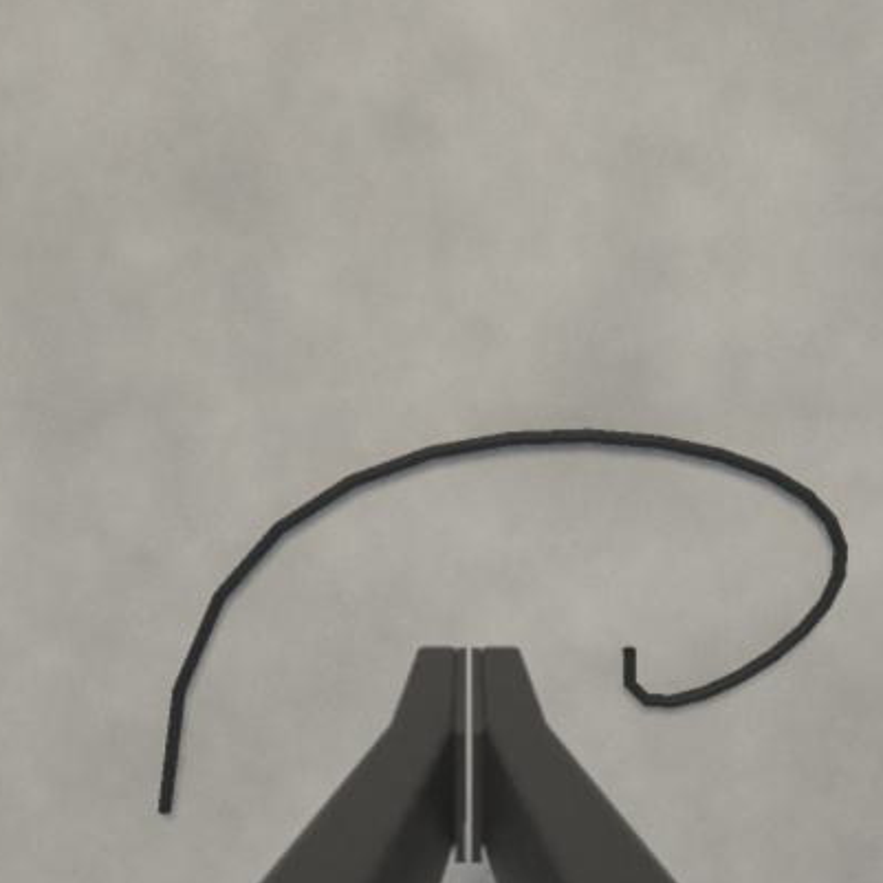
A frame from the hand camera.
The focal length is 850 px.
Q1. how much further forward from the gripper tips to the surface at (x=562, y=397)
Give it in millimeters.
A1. 114 millimeters

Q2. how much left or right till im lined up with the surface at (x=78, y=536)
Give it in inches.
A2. 4.7 inches to the left

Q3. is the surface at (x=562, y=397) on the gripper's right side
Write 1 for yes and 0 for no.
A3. 1

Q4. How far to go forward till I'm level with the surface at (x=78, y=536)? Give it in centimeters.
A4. 11.7 centimeters

